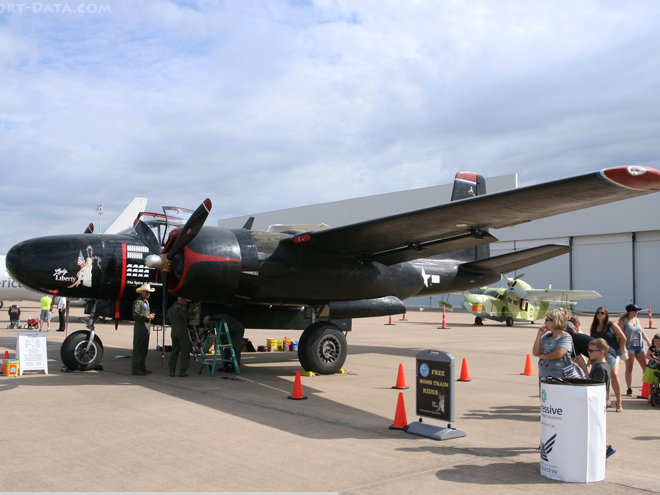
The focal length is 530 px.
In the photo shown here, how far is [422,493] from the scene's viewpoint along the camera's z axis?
4.36 meters

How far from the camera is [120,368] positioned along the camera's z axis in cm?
1159

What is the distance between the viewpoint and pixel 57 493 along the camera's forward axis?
4.23 meters

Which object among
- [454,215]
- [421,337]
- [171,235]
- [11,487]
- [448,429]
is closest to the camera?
[11,487]

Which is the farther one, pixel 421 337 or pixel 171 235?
pixel 421 337

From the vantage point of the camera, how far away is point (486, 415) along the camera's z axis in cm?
748

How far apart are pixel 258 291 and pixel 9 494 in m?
6.17

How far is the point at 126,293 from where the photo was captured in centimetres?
1101

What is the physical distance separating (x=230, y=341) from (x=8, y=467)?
19.6 feet

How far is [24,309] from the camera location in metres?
41.2

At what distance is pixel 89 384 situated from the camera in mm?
9361

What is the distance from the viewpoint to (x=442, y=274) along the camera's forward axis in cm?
1357

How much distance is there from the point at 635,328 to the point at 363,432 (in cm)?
559

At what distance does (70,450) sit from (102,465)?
2.30 ft

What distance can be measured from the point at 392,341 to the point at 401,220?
11.3m

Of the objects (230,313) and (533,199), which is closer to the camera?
(533,199)

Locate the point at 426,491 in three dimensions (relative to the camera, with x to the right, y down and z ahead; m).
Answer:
(0.81, 2.04, 4.40)

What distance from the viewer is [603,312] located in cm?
816

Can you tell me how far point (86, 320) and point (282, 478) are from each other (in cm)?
843

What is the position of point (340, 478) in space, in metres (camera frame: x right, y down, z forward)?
(0.10, 2.06, 4.67)

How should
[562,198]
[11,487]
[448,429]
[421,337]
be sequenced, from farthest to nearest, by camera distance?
[421,337] > [562,198] > [448,429] > [11,487]

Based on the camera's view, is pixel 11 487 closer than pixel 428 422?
Yes

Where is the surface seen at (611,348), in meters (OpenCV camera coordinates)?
(4.29, 1.54, 8.01)
